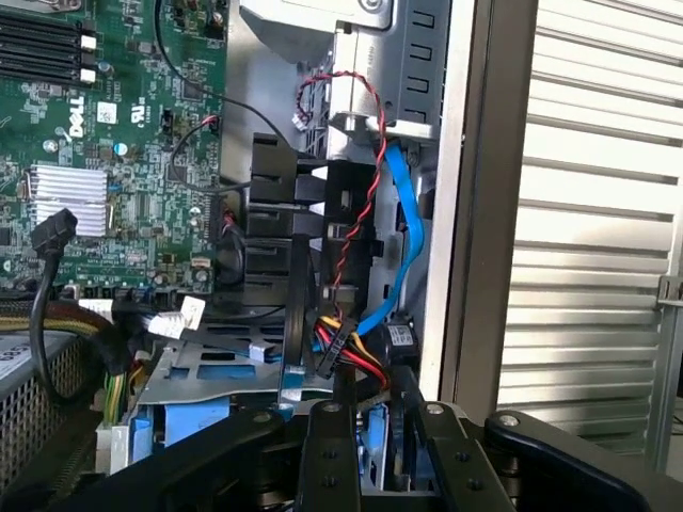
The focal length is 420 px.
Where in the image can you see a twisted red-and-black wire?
(372, 190)

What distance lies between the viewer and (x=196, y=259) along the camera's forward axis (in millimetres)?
307

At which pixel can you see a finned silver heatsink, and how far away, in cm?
(69, 197), 27.6 cm

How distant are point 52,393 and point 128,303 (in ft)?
0.20

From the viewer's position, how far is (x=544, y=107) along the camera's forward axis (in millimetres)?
398

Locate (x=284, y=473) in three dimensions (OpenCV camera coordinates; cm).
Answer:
(-1.4, 5.1, 10.0)

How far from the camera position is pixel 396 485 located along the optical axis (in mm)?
200

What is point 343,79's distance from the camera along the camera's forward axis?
24.1 cm

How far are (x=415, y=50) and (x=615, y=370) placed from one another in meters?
0.41

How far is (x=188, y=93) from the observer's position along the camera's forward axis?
0.30 meters

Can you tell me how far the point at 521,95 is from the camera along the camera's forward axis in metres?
0.19

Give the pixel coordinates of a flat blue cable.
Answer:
(415, 234)

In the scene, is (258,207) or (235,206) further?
(235,206)

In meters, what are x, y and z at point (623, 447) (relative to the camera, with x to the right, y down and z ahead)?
(0.321, 0.212, 0.471)

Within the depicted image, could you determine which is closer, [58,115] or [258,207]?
[258,207]

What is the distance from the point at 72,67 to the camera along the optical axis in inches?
10.70

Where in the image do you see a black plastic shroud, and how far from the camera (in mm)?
(272, 214), 247 mm

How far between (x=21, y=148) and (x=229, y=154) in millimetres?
134

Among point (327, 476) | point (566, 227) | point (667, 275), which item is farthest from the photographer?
point (667, 275)

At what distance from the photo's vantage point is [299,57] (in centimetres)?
27.3

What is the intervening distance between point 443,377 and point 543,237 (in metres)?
0.28
